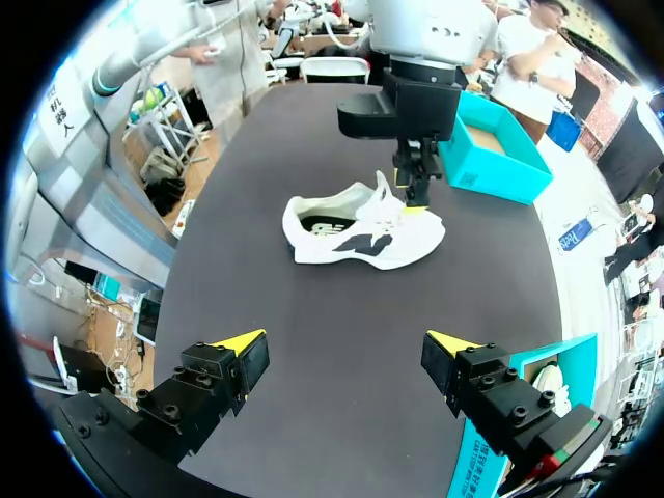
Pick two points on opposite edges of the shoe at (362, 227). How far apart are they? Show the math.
True span ≈ 14.4 cm
Opposite edges: (350, 187), (375, 266)
Span in the image = √((375 − 350)² + (266 − 187)²) = 83 px
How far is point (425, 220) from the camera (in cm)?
36.6
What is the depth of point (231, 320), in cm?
34.8
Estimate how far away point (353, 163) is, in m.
0.51
